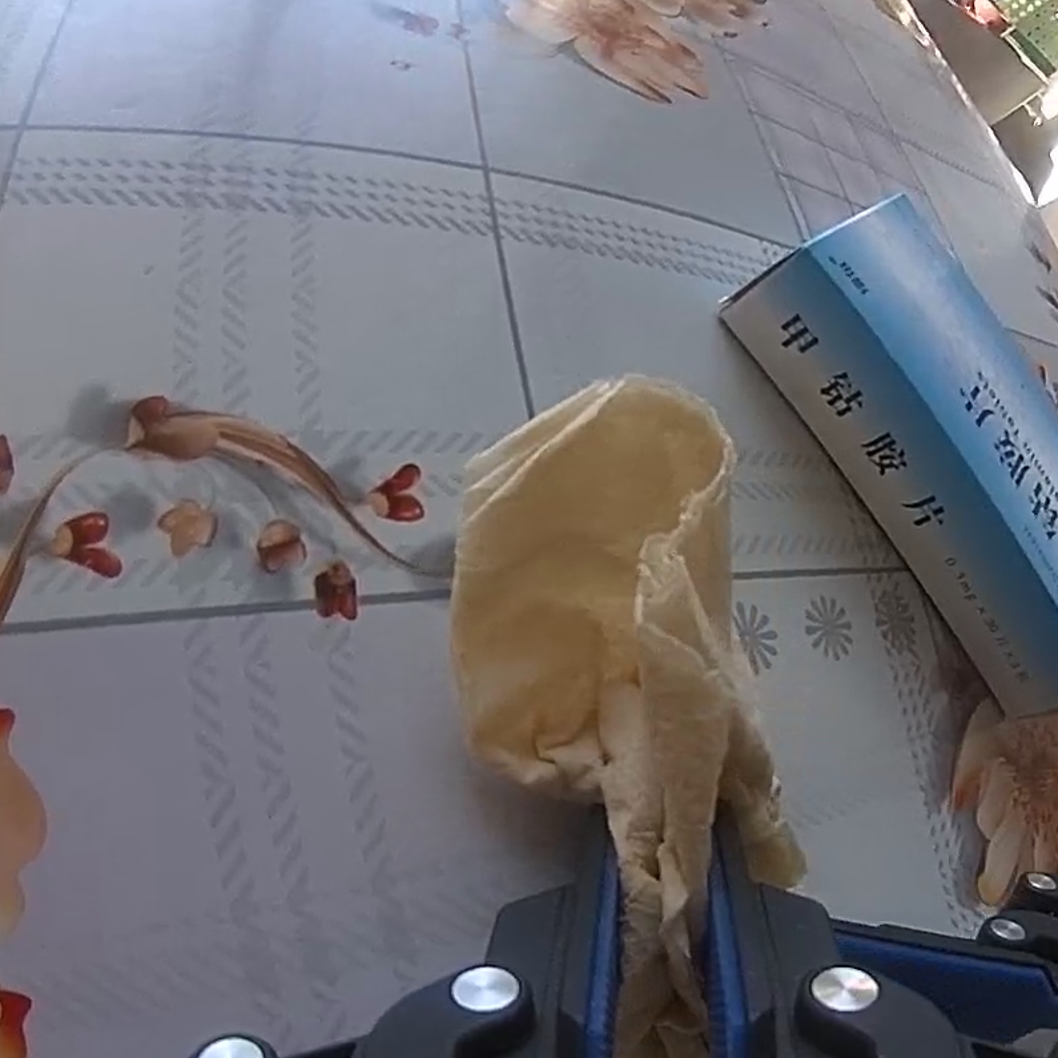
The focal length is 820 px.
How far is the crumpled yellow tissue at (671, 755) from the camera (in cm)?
11.1
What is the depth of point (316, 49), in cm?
13.4
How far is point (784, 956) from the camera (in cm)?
8.0
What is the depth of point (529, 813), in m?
0.122
